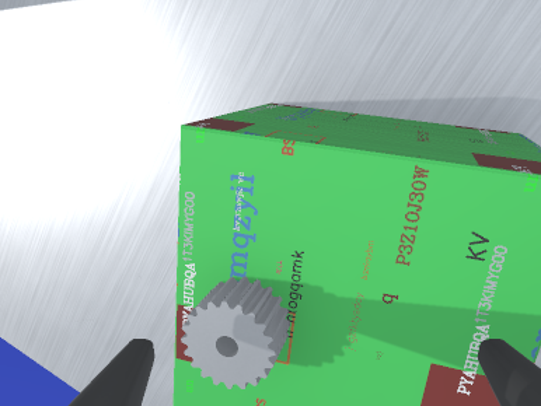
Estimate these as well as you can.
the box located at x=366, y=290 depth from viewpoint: 0.134m
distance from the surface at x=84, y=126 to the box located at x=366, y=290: 0.181m
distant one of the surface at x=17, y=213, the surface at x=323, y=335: The surface at x=17, y=213
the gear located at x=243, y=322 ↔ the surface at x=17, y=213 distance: 0.207m
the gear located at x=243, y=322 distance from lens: 0.127m
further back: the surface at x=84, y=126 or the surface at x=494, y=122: The surface at x=84, y=126
